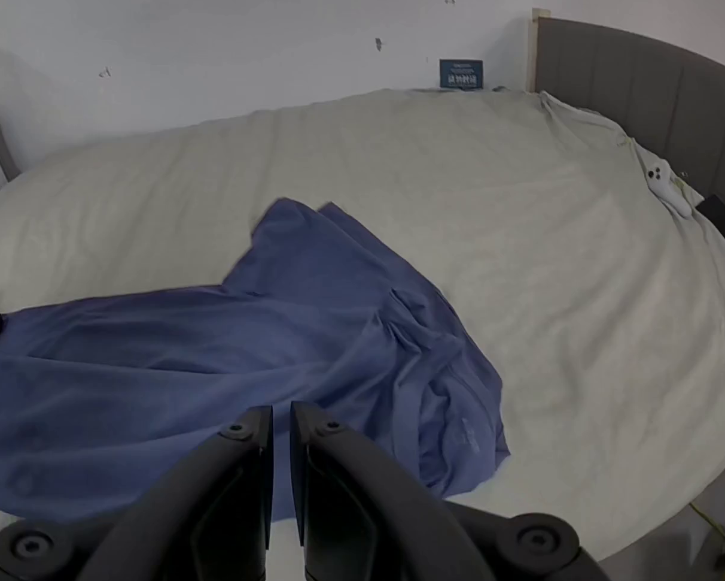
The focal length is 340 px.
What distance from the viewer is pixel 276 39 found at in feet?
2.90

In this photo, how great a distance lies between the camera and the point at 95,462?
0.642 ft

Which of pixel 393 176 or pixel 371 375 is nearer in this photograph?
pixel 371 375

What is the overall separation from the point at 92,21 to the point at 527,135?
4.600 feet

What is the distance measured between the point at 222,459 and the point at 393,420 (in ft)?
0.60

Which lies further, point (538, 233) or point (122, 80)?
point (122, 80)

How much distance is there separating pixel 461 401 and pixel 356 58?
113.3cm

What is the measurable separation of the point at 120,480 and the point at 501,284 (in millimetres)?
410

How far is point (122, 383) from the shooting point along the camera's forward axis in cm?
25.1

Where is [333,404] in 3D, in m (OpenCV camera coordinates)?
(-0.020, 0.087, 0.252)

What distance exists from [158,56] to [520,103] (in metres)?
1.20

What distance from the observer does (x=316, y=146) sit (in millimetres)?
654

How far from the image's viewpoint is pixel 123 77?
32.46 inches

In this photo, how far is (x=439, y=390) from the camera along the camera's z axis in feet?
0.84

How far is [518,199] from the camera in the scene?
489 mm

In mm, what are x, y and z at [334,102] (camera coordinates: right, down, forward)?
(-65, -580, 949)

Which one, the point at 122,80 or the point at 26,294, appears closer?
the point at 26,294

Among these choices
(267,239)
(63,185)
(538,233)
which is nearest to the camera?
(267,239)

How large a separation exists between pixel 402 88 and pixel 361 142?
60.9 centimetres

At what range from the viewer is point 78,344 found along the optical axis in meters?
0.28

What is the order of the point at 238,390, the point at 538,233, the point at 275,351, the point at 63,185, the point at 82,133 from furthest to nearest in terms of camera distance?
the point at 82,133 → the point at 63,185 → the point at 538,233 → the point at 275,351 → the point at 238,390

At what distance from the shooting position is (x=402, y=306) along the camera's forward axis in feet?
1.01

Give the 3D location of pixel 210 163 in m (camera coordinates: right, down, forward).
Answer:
(-0.307, -0.264, 0.619)
